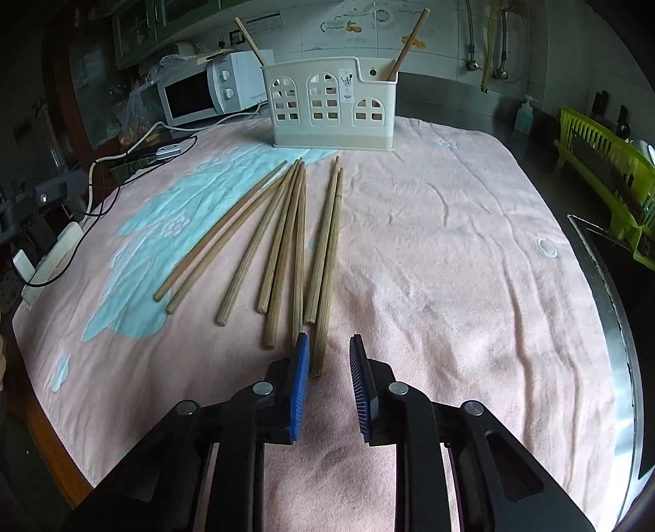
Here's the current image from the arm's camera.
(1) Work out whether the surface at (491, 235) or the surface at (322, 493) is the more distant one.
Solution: the surface at (491, 235)
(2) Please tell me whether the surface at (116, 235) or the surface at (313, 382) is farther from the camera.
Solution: the surface at (116, 235)
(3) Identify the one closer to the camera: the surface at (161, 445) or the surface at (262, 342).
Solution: the surface at (161, 445)
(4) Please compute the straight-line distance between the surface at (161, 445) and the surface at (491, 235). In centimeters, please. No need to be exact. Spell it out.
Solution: twenty-six centimetres
